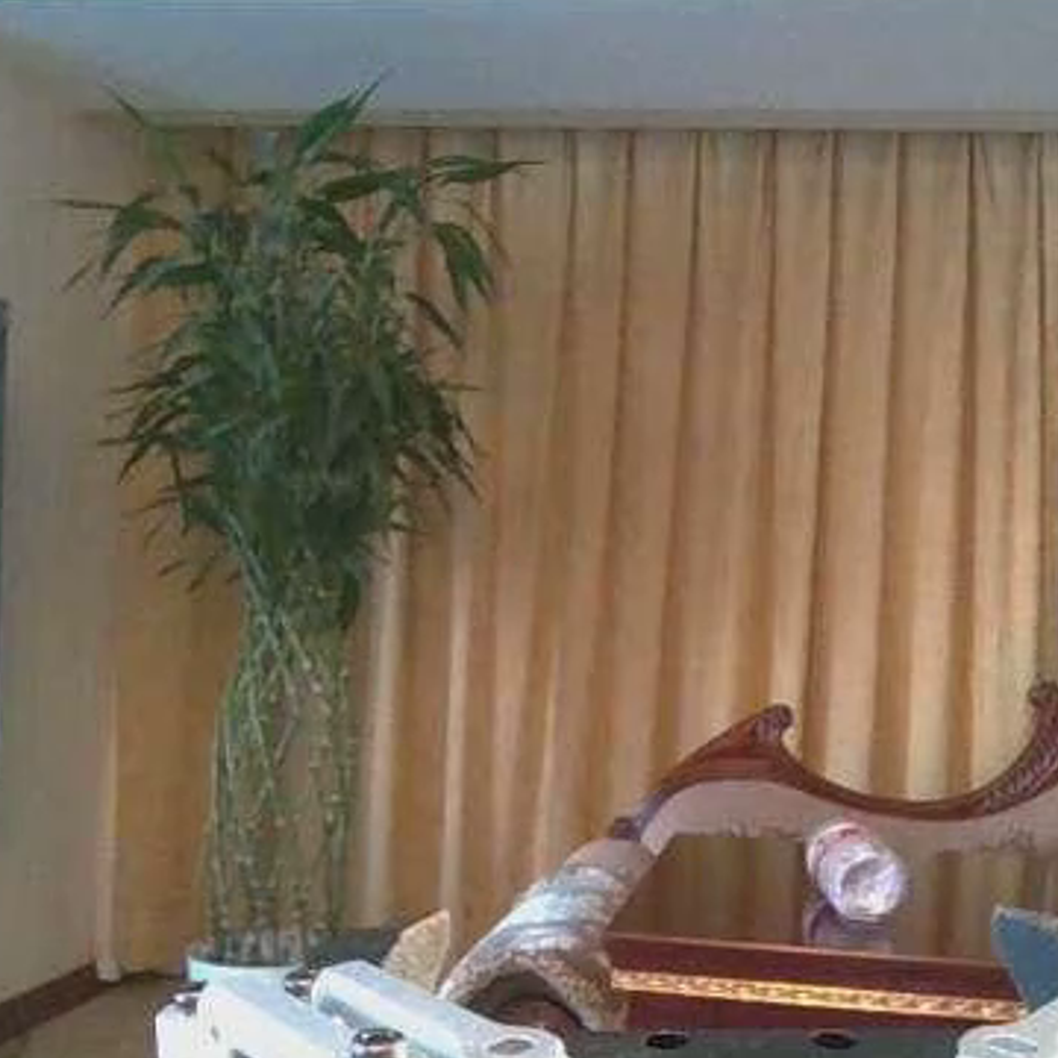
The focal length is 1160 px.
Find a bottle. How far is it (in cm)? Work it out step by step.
Pixel: (853, 868)
Edges: (827, 896), (881, 842)
Apparent size = sqrt((881 - 827)^2 + (896 - 842)^2) = 76 px
True size ≈ 6.1 cm
Distance from the camera = focal length * true size / apparent size = 1160 * 6.1 / 76 = 93.1 cm
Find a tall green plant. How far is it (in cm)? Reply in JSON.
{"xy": [292, 412], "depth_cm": 226.2}
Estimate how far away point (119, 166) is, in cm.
298.9
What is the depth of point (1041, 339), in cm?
288.9
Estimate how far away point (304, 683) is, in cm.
242.4
